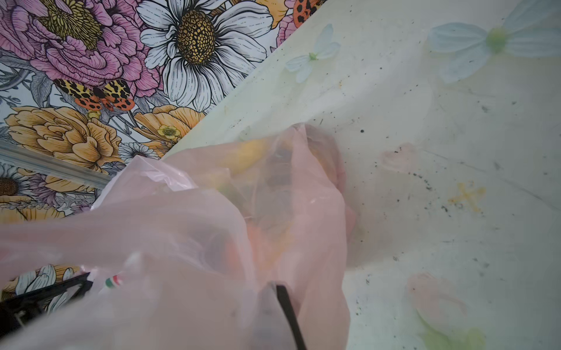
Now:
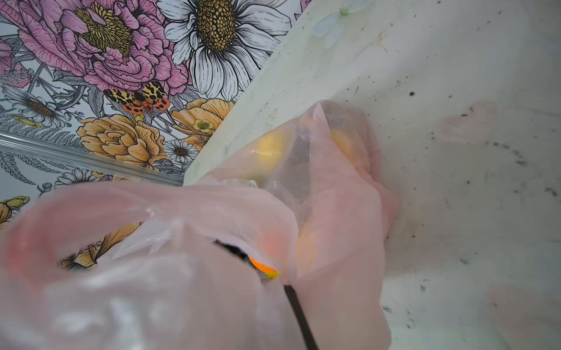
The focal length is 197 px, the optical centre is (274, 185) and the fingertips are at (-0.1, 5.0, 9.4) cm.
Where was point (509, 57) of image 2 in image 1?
[421, 117]
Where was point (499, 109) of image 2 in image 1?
[416, 150]
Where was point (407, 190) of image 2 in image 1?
[357, 204]
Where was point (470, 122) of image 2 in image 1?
[399, 158]
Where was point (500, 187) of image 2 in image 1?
[417, 205]
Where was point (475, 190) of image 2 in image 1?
[402, 206]
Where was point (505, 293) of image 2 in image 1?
[419, 280]
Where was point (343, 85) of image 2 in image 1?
[310, 115]
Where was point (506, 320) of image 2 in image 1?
[419, 299]
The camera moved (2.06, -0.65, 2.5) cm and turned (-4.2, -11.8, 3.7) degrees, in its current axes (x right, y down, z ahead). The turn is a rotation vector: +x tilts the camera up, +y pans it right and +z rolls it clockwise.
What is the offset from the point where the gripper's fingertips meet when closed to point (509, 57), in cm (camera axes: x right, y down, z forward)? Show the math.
Same point in image 1: (421, 117)
Lens distortion: small, but non-square pixels can throw off triangulation
Depth ≈ 14.8 cm
Right of the camera ≈ 17.6 cm
Down from the camera ≈ -9.0 cm
Offset = (right, down, depth) − fingertips = (17.6, -9.0, 14.8) − (-0.1, 5.0, 9.4) = (17.7, -14.0, 5.4) cm
Would closing now pinch that exact spot? no
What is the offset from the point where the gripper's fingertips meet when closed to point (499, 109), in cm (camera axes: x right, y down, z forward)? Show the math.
Same point in image 1: (416, 150)
Lens distortion: small
Without the rotation = (416, 150) rotated by (4.2, 11.8, -3.7) degrees = (490, 113)
Shift in x = 490 − 499 = -9 px, too small to triangulate
Depth ≈ 14.5 cm
Right of the camera ≈ 16.6 cm
Down from the camera ≈ -5.3 cm
Offset = (right, down, depth) − fingertips = (16.6, -5.3, 14.5) − (-0.1, 5.0, 9.4) = (16.7, -10.3, 5.1) cm
Would closing now pinch that exact spot? no
